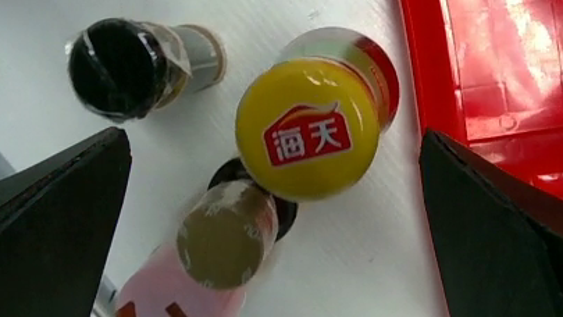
How far should you strafe to line up with the black-capped shaker seen at (124,67)? Use cm. Roughly is fine. Don't use digits. Left six centimetres
Give me the depth of the black-capped shaker seen at (124,67). Use cm. Roughly is fine. Don't use digits. Twenty-one centimetres
Lateral shift needed to align the end effector with the yellow cap seen at (307,128)? Use cm. Roughly is fine. Don't use digits. Right one centimetre
